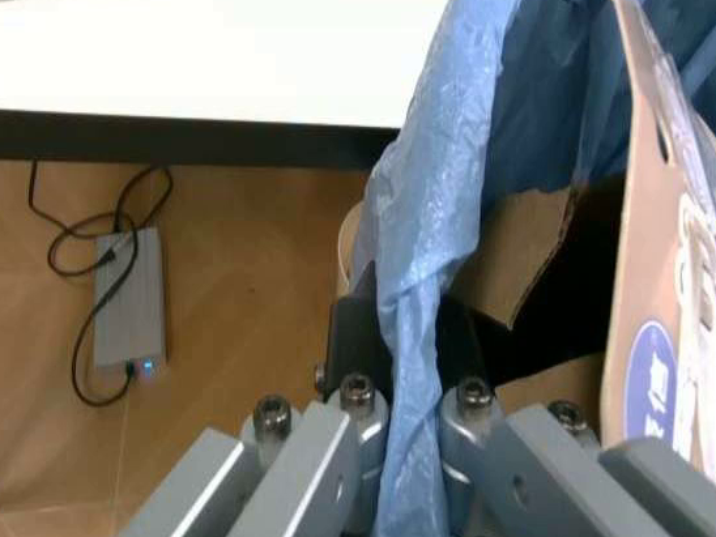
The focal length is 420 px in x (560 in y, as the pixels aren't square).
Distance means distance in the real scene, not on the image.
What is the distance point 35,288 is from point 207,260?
371 mm

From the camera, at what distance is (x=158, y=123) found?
0.224m

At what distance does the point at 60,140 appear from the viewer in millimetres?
229

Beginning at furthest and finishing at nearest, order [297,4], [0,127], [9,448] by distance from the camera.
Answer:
[9,448]
[297,4]
[0,127]

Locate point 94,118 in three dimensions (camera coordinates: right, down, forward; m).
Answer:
(-0.135, -0.058, 0.218)

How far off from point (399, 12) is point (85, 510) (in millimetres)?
874

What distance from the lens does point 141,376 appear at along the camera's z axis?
2.966 ft

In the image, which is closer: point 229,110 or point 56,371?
point 229,110

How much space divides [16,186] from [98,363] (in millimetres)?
467

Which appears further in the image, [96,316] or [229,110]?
[96,316]

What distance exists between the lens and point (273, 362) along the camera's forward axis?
0.965m

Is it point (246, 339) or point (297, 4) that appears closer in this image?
point (297, 4)

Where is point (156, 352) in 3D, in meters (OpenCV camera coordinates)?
(-0.432, 0.135, 0.898)

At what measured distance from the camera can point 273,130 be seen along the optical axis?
0.235m

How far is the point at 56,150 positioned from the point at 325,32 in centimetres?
16.2

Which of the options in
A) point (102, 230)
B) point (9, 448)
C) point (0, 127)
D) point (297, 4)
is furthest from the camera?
point (102, 230)

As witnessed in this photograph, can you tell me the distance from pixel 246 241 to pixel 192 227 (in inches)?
5.39

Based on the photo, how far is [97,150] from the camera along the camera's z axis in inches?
9.40

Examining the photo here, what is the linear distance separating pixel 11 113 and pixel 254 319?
0.807m

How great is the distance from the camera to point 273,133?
0.238 m

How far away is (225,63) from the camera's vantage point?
0.241 meters

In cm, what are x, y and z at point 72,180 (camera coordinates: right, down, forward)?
(-72.8, -16.6, 107.6)

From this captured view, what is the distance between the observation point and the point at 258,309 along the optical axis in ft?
3.323
